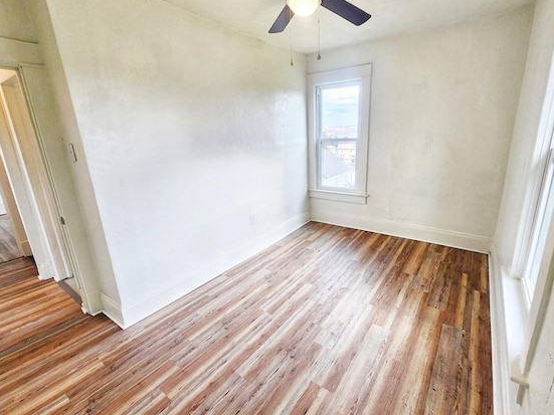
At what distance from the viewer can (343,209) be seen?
391cm

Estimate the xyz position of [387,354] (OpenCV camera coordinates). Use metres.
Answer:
(0.75, 0.99, 1.72)

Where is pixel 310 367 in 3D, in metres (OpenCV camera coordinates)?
(0.22, 1.04, 1.68)

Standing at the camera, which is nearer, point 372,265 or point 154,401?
point 154,401

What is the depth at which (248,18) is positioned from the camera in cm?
238

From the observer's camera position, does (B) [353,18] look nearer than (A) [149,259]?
Yes

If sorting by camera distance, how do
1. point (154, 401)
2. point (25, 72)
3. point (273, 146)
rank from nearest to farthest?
point (154, 401) → point (25, 72) → point (273, 146)

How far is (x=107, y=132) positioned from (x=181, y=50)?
0.96m

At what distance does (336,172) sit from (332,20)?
1969 millimetres

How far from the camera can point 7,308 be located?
2.50m

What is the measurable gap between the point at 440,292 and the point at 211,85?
9.41ft

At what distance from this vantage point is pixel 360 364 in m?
1.67

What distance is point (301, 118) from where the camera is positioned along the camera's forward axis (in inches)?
147

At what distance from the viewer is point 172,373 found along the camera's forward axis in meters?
1.73

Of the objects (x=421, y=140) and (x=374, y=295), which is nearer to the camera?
(x=374, y=295)

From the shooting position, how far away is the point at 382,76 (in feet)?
10.2

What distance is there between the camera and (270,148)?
329 centimetres

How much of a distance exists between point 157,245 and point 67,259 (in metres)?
1.00

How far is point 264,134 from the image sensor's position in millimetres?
3161

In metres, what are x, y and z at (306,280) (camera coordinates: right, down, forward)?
(0.30, 0.74, 2.62)

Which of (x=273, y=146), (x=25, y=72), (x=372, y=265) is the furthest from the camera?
(x=273, y=146)

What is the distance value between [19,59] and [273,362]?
2.63 metres

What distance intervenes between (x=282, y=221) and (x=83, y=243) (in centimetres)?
222
